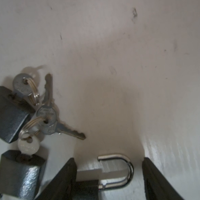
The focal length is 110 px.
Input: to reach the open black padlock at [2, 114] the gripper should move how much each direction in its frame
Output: left 76mm, then up 41mm, then forward 8mm
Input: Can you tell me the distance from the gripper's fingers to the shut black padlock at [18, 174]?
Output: ~69mm
